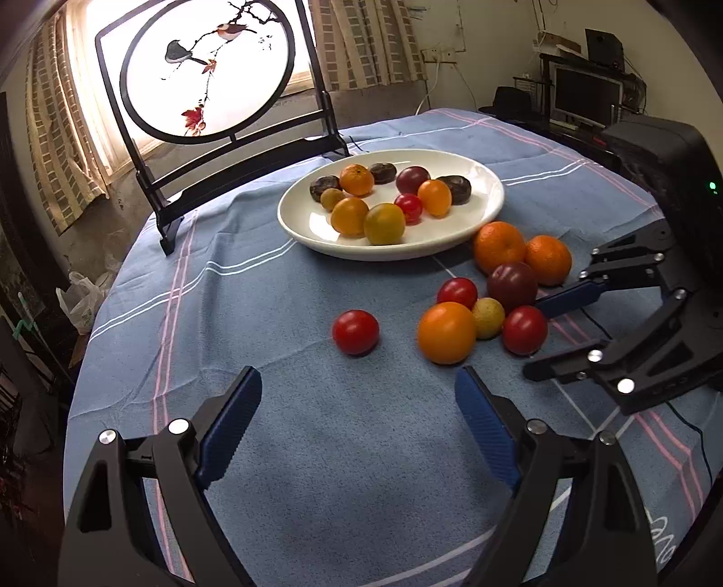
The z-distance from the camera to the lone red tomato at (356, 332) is 17.6 cm.
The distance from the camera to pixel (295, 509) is 11.7 cm.
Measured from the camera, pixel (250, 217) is 37.6 cm away.
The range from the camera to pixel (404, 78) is 82.1 cm.
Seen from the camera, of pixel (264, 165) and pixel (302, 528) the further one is pixel (264, 165).
